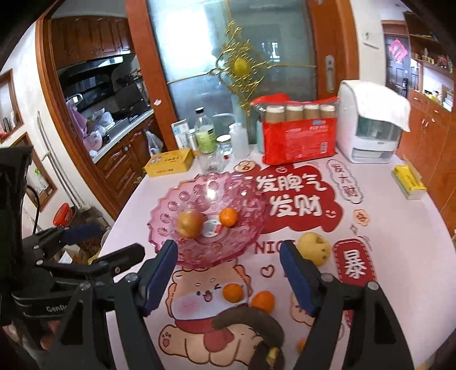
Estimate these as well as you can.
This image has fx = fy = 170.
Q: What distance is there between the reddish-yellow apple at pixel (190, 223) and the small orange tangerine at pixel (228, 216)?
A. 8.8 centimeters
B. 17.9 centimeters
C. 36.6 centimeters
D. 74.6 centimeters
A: A
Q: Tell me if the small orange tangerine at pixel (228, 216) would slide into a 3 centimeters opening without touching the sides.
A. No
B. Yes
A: A
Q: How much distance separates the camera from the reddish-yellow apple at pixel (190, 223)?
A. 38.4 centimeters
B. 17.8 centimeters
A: A
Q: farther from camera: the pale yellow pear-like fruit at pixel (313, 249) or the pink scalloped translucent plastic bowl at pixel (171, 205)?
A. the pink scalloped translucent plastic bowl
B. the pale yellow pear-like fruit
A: A
